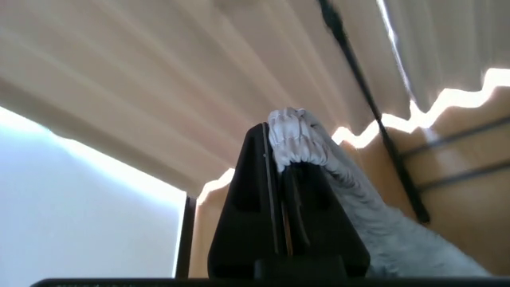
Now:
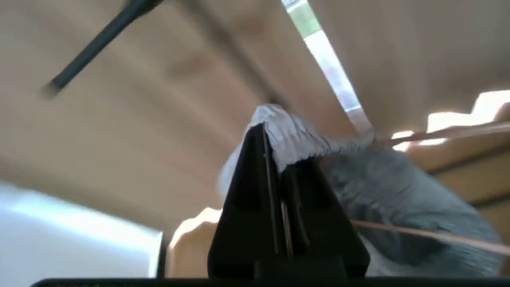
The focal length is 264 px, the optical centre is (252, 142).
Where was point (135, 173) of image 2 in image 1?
[170, 121]
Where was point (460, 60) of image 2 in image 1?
out of view
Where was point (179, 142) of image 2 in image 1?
[216, 88]
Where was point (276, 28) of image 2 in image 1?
out of view
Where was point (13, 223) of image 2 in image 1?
[57, 164]
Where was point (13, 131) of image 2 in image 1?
[62, 67]
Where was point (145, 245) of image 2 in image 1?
[173, 201]
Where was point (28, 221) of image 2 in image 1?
[69, 164]
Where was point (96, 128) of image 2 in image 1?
[139, 68]
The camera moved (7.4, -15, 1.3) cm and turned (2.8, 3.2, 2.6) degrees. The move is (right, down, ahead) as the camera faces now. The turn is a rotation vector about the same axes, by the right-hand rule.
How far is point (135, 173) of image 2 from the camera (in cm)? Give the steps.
Same point in image 1: (170, 121)
Lens distortion: small
Without the rotation = (170, 121) rotated by (-2.8, -3.2, -2.6) degrees = (153, 138)
Parallax in y = 138 − 173 = -35 px
Pixels from centre = 138 − 142 = -4 px
Depth = (focal length × move down − pixels from centre × move ahead) / parallax = (264 × (-15) − (-4) × 1.3) / (-35) = (-3960 − (-5.2)) / (-35) = -3954.8 / (-35) = 113.0 cm
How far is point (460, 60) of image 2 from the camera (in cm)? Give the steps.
Same point in image 1: out of view, so can't triangulate
Estimated depth ≈ 85.0 cm
